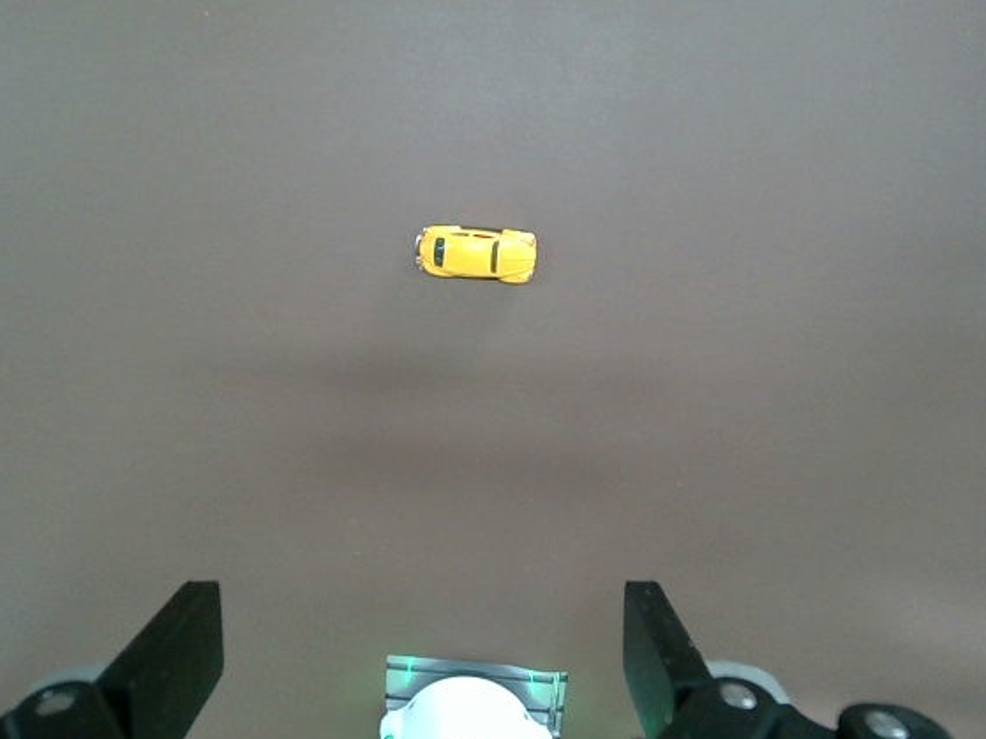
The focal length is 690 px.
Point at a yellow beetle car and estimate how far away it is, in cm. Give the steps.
Location: (448, 251)
Endpoints: (414, 249), (536, 258)
Span in pixels = sqrt((536 - 414)^2 + (258 - 249)^2) = 122 px
Physical span: about 11.0 cm
Depth = focal length * physical span / span in pixels = 690 * 11.0 / 122 = 62.2 cm
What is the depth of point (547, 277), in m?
0.643
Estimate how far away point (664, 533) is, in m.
0.693
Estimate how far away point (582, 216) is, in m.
0.629
